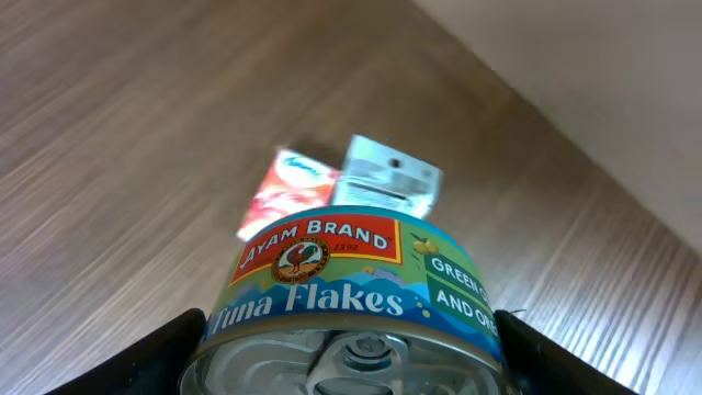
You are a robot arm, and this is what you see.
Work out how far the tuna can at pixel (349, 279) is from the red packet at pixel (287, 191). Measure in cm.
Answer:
Around 19.4 cm.
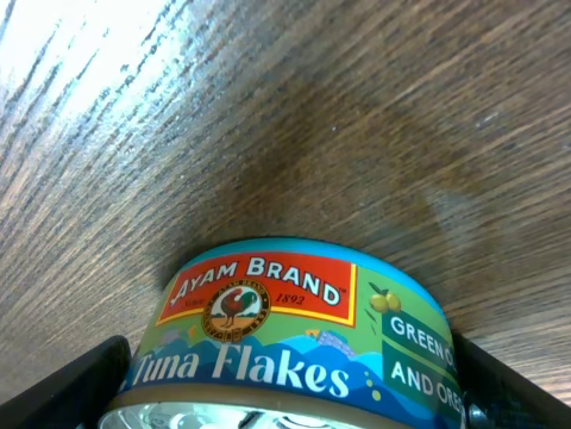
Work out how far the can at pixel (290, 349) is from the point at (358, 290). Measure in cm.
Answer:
Around 1.7 cm.
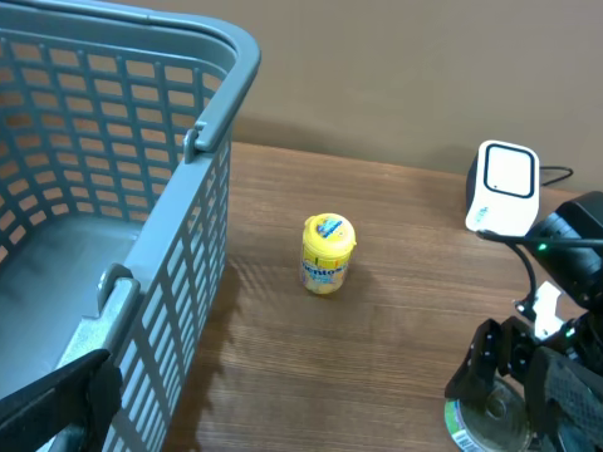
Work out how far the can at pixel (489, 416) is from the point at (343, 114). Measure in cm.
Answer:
Around 45.9 cm.
